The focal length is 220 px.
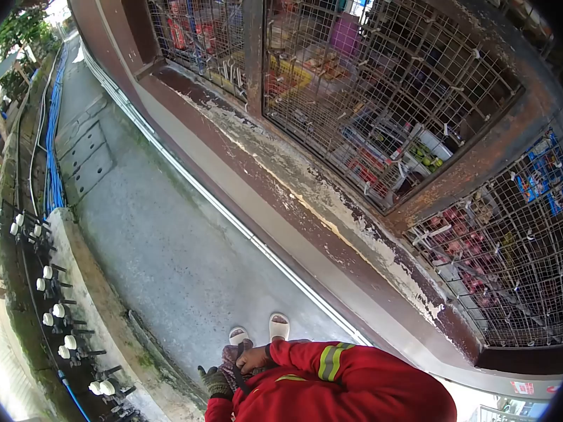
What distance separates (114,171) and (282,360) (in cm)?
215.1

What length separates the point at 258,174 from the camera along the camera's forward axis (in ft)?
1.718

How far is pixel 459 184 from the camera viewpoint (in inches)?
8.56

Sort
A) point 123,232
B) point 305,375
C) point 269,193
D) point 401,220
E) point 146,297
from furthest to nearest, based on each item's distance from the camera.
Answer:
point 123,232, point 146,297, point 269,193, point 305,375, point 401,220

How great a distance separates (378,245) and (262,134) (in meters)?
0.356

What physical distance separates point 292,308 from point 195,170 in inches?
45.02

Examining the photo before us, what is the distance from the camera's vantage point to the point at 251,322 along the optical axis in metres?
1.277

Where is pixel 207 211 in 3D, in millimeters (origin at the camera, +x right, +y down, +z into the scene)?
(-501, -1, 1414)

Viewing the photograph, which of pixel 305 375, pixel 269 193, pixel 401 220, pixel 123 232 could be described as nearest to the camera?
pixel 401 220

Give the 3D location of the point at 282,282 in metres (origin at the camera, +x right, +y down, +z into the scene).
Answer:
(0.007, 0.438, 1.288)

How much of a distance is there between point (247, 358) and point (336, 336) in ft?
2.916

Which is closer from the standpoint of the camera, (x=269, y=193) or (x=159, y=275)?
(x=269, y=193)

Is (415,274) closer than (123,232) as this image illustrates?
Yes

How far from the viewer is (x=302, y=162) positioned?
1.517ft

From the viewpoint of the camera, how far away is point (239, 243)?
4.437 ft

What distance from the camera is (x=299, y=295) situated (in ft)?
4.087

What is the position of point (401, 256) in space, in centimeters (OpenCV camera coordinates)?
(25.7, 9.6, 40.5)

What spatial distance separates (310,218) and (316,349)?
1.019 ft

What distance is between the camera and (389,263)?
399mm

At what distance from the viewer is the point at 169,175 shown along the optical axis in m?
1.521

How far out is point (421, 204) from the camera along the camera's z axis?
300mm

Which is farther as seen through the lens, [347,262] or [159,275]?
[159,275]

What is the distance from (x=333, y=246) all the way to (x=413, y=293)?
0.728 feet
